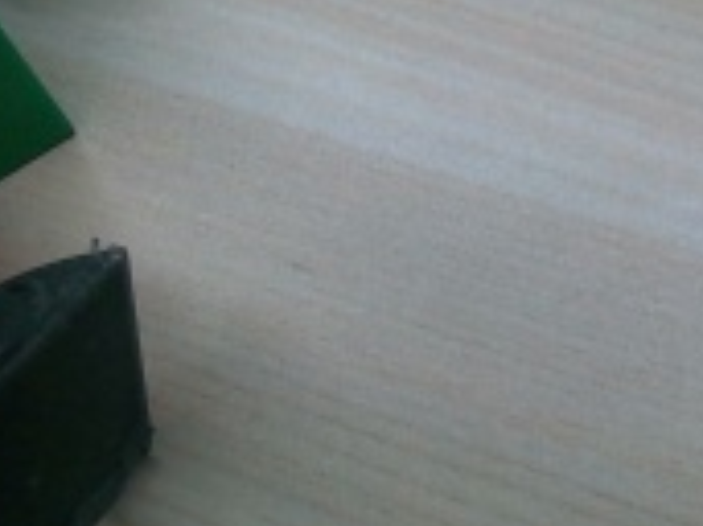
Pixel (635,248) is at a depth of 10.4 cm.
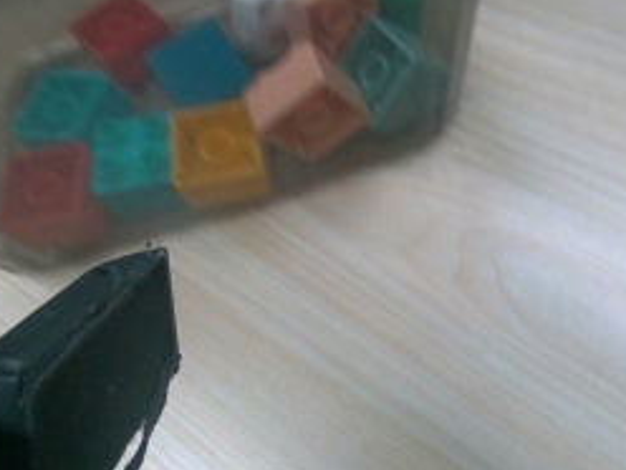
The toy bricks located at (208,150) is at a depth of 17.9 cm.
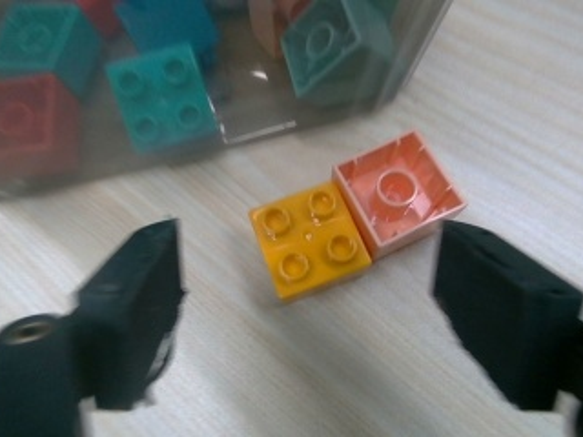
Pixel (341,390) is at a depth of 13.2 cm.
